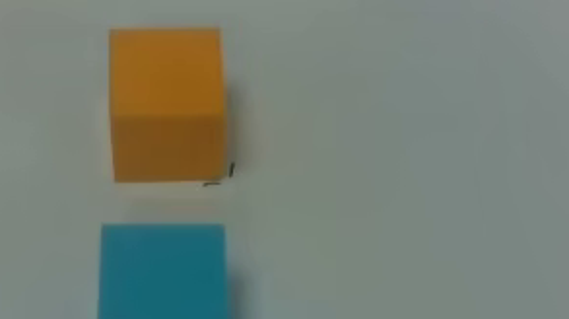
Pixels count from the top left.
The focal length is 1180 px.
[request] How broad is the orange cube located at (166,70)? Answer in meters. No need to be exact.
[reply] Around 0.04 meters, I'd say.
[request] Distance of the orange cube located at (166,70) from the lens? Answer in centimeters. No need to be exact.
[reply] It's about 42 centimeters away.
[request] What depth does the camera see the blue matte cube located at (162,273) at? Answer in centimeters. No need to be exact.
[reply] Approximately 37 centimeters.
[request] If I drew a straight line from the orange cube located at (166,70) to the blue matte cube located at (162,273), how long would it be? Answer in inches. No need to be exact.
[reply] Somewhere around 3 inches.
